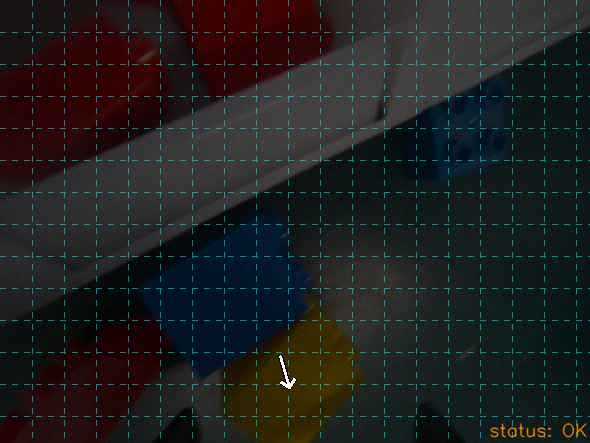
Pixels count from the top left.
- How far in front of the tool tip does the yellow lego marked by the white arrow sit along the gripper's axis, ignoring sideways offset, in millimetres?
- 7mm
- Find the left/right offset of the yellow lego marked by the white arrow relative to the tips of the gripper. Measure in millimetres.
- left by 5mm
